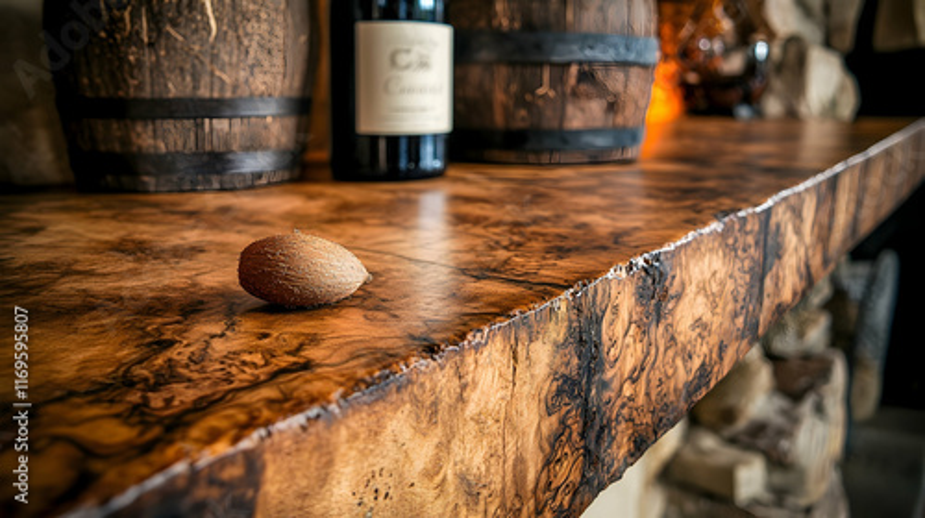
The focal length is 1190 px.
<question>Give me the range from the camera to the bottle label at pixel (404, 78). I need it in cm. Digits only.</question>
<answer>79.5</answer>
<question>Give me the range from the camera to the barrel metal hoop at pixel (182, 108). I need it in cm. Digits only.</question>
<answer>73.6</answer>
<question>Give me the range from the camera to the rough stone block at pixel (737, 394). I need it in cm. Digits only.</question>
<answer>142.0</answer>
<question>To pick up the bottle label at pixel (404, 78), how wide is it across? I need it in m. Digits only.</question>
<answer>0.074</answer>
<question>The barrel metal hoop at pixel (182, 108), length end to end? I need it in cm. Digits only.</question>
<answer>15.5</answer>
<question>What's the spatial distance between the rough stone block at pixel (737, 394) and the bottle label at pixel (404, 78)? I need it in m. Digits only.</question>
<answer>0.778</answer>
